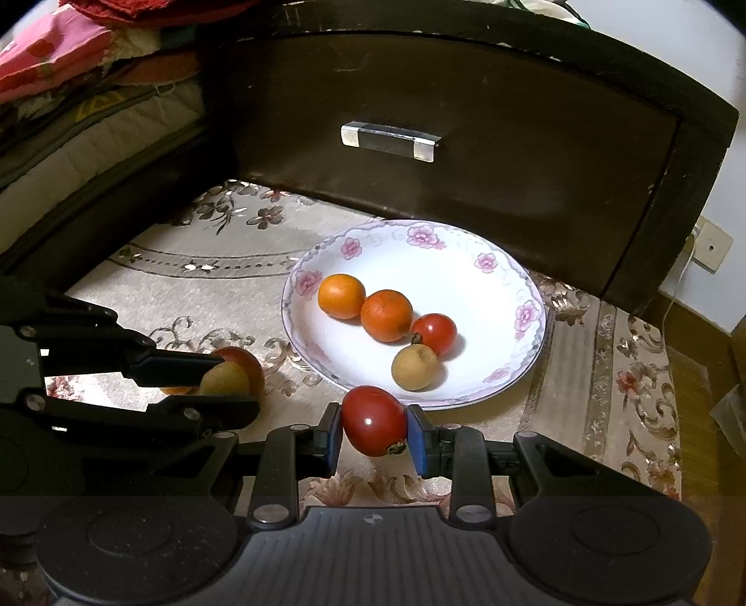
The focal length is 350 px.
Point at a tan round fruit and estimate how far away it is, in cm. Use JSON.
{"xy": [415, 367], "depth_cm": 19.6}
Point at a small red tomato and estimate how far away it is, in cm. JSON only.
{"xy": [374, 419], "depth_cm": 13.0}
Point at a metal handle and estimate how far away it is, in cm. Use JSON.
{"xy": [390, 140], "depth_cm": 26.3}
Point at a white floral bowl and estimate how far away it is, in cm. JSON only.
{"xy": [446, 270], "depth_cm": 28.4}
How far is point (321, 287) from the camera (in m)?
0.238
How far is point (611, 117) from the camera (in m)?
0.172
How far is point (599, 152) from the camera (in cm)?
19.6
